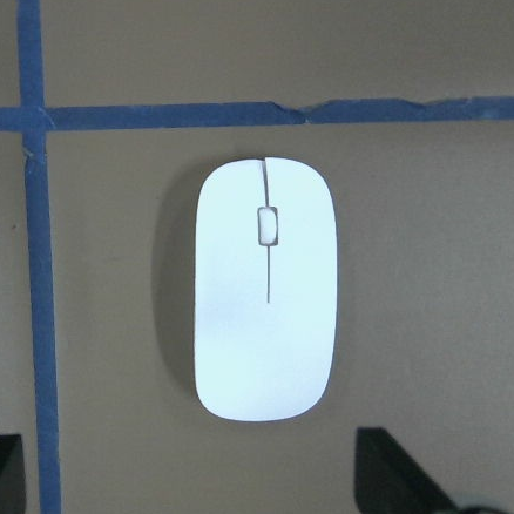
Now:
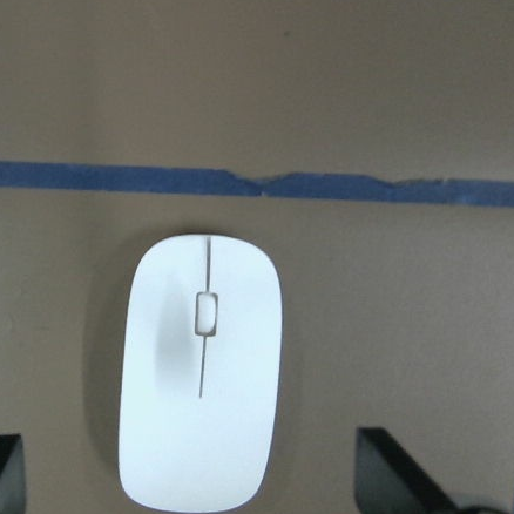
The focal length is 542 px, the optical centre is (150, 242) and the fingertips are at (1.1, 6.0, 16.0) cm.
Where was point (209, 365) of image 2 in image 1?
[274, 272]
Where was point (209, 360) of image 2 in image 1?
[274, 268]
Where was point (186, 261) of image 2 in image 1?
[245, 180]
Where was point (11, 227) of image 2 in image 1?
[80, 166]
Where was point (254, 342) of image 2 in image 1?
[312, 248]
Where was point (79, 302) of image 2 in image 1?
[146, 232]
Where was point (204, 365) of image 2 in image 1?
[270, 272]
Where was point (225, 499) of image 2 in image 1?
[295, 403]
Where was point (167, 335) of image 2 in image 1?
[233, 248]
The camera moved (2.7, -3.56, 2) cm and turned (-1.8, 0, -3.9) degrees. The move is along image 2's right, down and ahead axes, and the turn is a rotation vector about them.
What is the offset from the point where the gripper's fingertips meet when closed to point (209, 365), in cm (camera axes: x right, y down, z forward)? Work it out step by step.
In image 1: (274, 272)
Lens distortion: small
With the camera's turn undone = (274, 272) rotated by (1.8, 0, 3.9) degrees = (272, 263)
Disparity in y = 263 - 365 = -102 px
Pixels from centre = 263 - 242 = 21 px
Depth = (focal length * move down - pixels from centre * move ahead) / disparity = (542 * (-3.56) - 21 * 2) / (-102) = (-1929.52 - 42) / (-102) = -1971.52 / (-102) = 19.3 cm
Right of the camera = (x - centre x) * depth / focal length = (209 - 150) * 19.3 / 542 = 2.1 cm
Down from the camera = (y - centre y) * depth / focal length = (365 - 242) * 19.3 / 542 = 4.4 cm
From the fingertips = (right, down, depth) - fingertips = (2.1, 4.4, 19.3) - (1.1, 6.0, 16.0) = (1.0, -1.6, 3.3) cm
Between the fingers? no
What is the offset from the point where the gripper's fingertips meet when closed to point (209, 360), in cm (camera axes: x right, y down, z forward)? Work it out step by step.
In image 1: (274, 268)
Lens distortion: small
With the camera's turn undone = (274, 268) rotated by (1.8, 0, 3.9) degrees = (272, 259)
Disparity in y = 259 - 360 = -101 px
Pixels from centre = 259 - 242 = 17 px
Depth = (focal length * move down - pixels from centre * move ahead) / disparity = (542 * (-3.56) - 17 * 2) / (-101) = (-1929.52 - 34) / (-101) = -1963.52 / (-101) = 19.4 cm
Right of the camera = (x - centre x) * depth / focal length = (209 - 150) * 19.4 / 542 = 2.1 cm
Down from the camera = (y - centre y) * depth / focal length = (360 - 242) * 19.4 / 542 = 4.2 cm
From the fingertips = (right, down, depth) - fingertips = (2.1, 4.2, 19.4) - (1.1, 6.0, 16.0) = (1.0, -1.8, 3.4) cm
Between the fingers? no
